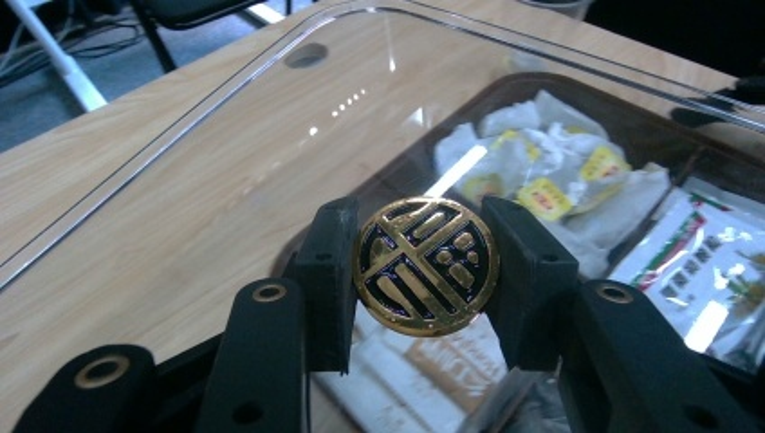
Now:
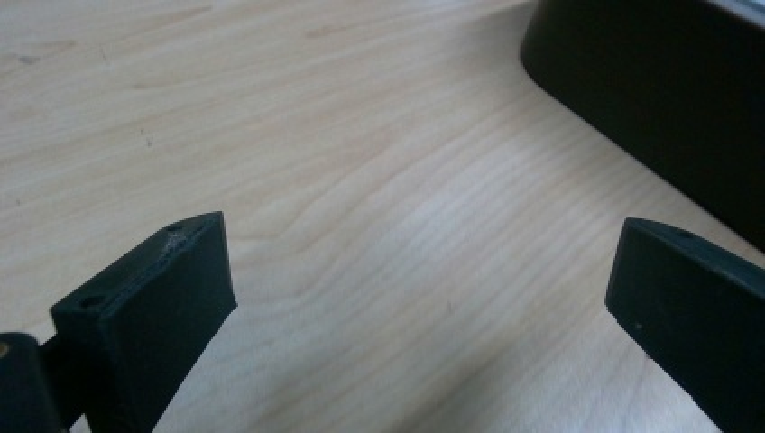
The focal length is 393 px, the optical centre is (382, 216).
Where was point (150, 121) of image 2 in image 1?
out of view
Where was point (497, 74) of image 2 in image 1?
hidden
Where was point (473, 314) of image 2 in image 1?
out of view
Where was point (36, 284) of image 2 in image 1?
out of view
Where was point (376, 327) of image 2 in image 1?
out of view
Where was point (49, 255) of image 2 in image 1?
out of view
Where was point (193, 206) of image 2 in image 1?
out of view
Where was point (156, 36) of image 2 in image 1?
out of view
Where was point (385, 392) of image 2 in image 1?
out of view
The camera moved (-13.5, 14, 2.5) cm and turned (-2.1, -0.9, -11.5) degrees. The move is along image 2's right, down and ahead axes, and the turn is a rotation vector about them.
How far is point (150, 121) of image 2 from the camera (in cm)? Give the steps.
Same point in image 1: out of view, so can't triangulate
Depth by eye: about 17.3 cm
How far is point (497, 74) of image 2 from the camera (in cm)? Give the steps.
Same point in image 1: hidden, so can't triangulate
Depth by eye: about 20.5 cm
